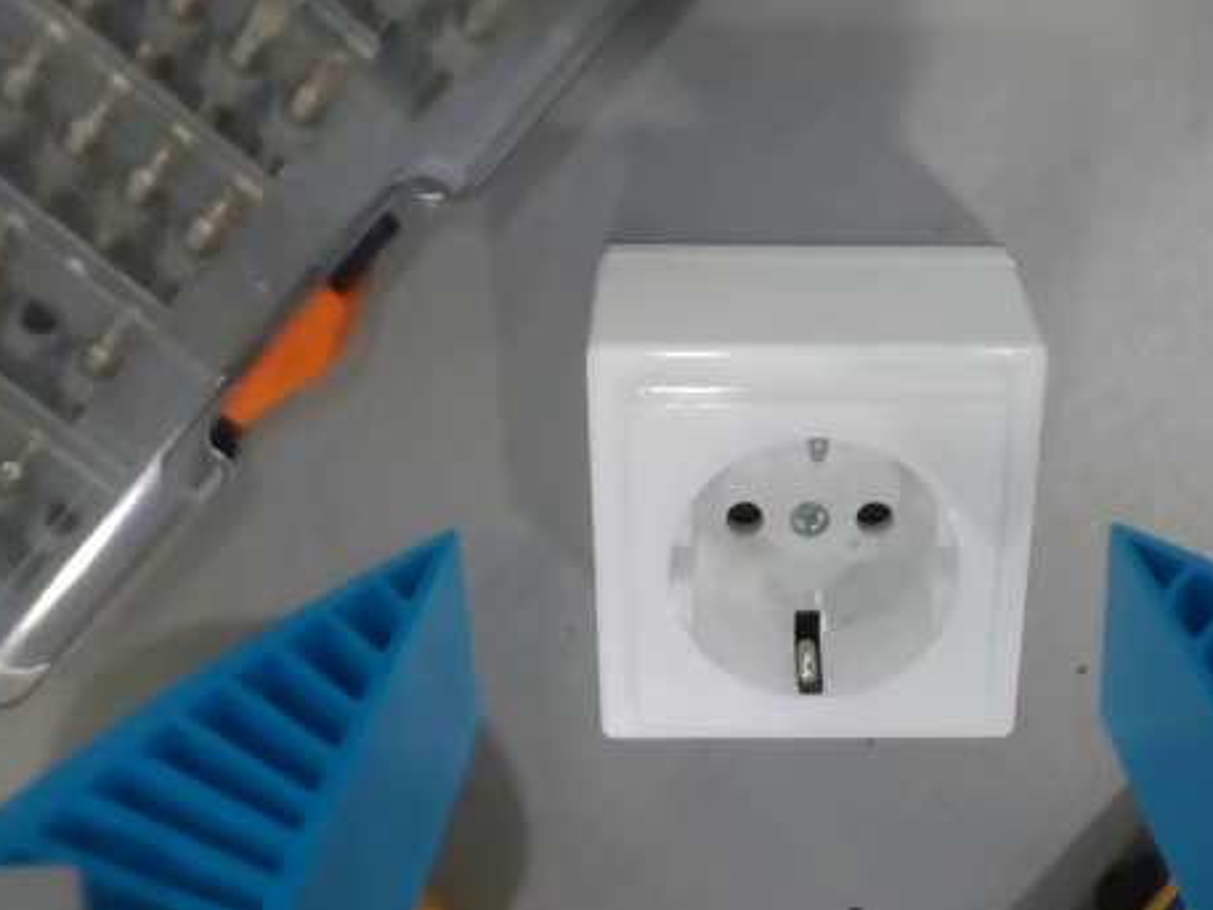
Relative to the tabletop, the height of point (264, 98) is 16 millimetres.
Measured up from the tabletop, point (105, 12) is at 15 millimetres.
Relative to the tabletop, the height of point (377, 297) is 0 millimetres.
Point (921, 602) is 44 millimetres above the tabletop.
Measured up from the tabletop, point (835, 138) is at 0 millimetres.
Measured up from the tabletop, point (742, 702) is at 50 millimetres.
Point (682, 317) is 33 millimetres above the tabletop.
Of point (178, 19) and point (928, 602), point (928, 602) is higher.
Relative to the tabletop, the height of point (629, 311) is 31 millimetres.
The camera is 245 millimetres above the tabletop.
